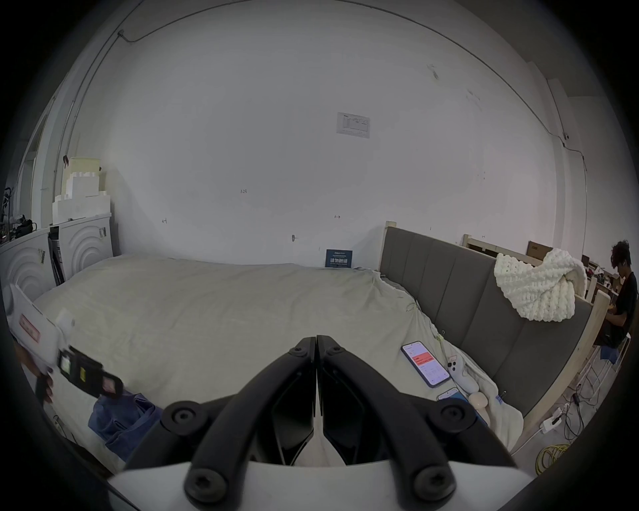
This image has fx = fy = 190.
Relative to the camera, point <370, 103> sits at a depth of 1008 millimetres.
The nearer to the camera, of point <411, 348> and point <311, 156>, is point <411, 348>.
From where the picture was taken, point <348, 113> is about 1023 millimetres away.
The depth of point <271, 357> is 440 millimetres.
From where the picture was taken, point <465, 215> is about 1296 millimetres away.
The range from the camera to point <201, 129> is 937 millimetres.
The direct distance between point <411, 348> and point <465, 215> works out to 1429 millimetres.
